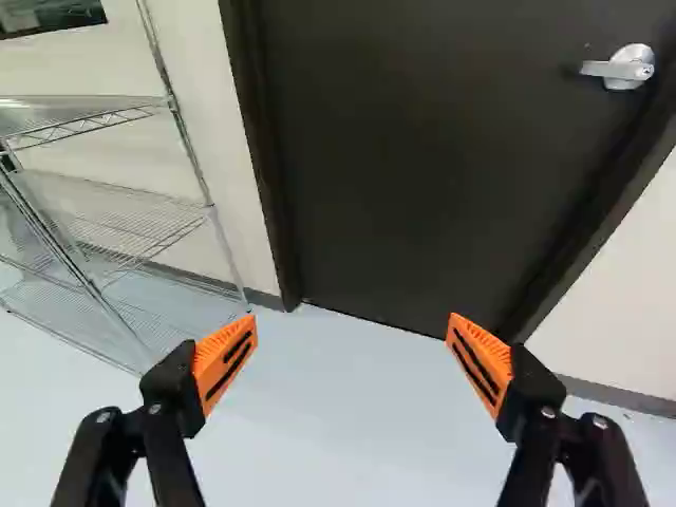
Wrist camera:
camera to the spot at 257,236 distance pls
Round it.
104cm
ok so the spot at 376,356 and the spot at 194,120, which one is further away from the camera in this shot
the spot at 376,356
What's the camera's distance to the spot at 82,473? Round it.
8cm
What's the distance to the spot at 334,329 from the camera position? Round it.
114cm
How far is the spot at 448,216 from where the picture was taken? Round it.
77cm
